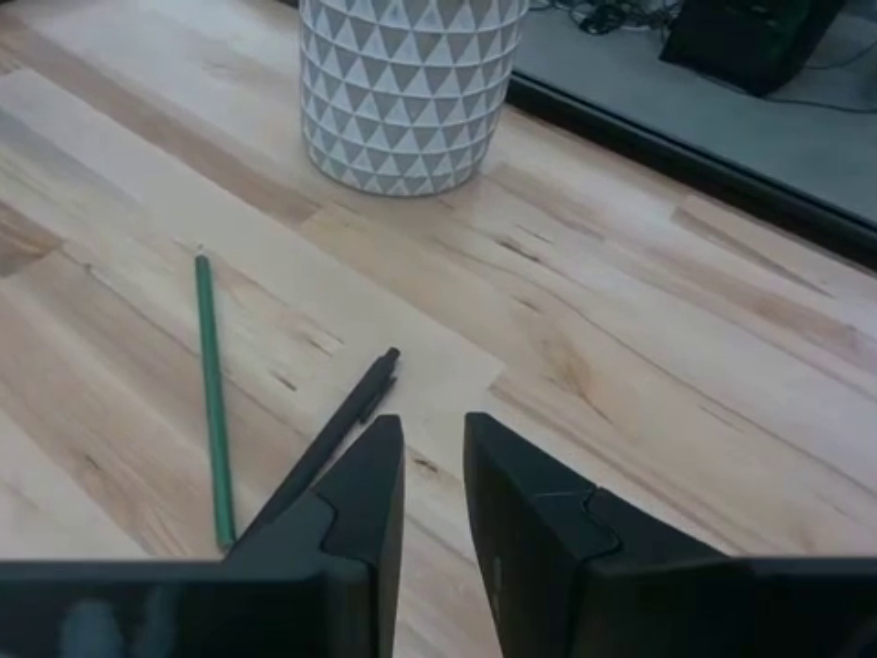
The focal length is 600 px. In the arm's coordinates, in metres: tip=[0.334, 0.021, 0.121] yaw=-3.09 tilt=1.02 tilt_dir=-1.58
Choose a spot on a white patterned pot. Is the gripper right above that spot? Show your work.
White patterned pot: at (404, 57)
Going straight down, the gripper lands at: (364, 612)
Gap right in the picture ≈ 0.008 m
Gap up in the picture ≈ 0.250 m
Picture right, in the arm's axes = (cos(yaw), sin(yaw)) = (cos(-3.09), sin(-3.09)) = (-0.999, -0.052)
Picture up, in the arm's axes = (-sin(yaw), cos(yaw)) = (0.052, -0.999)
Move = gap right × picture right + gap up × picture up = 0.008 × (-0.999, -0.052) + 0.250 × (0.052, -0.999) = (0.005, -0.250) m
Target = tip + move = (0.334, 0.021) + (0.005, -0.250) = (0.339, -0.229) m
Length of the move = √(0.005² + (-0.250)²) = 0.250 m
Lined up (within 0.02 m)? 0.250 ≥ 0.02, so no
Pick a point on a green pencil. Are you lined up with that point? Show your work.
Green pencil: at (211, 350)
Going straight down, the gripper lands at: (364, 612)
Gap right in the picture ≈ -0.078 m
Gap up in the picture ≈ 0.118 m
Picture right, in the arm's axes = (cos(yaw), sin(yaw)) = (cos(-3.09), sin(-3.09)) = (-0.999, -0.052)
Picture up, in the arm's axes = (-sin(yaw), cos(yaw)) = (0.052, -0.999)
Move = gap right × picture right + gap up × picture up = -0.078 × (-0.999, -0.052) + 0.118 × (0.052, -0.999) = (0.084, -0.114) m
Target = tip + move = (0.334, 0.021) + (0.084, -0.114) = (0.418, -0.093) m
Length of the move = √(0.084² + (-0.114)²) = 0.142 m
Lined up (within 0.02 m)? 0.142 ≥ 0.02, so no
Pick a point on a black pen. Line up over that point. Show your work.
Black pen: at (377, 382)
Going straight down, the gripper lands at: (364, 612)
Gap right in the picture ≈ 0.003 m
Gap up in the picture ≈ 0.101 m
Picture right, in the arm's axes = (cos(yaw), sin(yaw)) = (cos(-3.09), sin(-3.09)) = (-0.999, -0.052)
Picture up, in the arm's axes = (-sin(yaw), cos(yaw)) = (0.052, -0.999)
Move = gap right × picture right + gap up × picture up = 0.003 × (-0.999, -0.052) + 0.101 × (0.052, -0.999) = (0.002, -0.101) m
Target = tip + move = (0.334, 0.021) + (0.002, -0.101) = (0.336, -0.080) m
Length of the move = √(0.002² + (-0.101)²) = 0.101 m
Lined up before moving (within 0.02 m)? 0.101 ≥ 0.02, so no
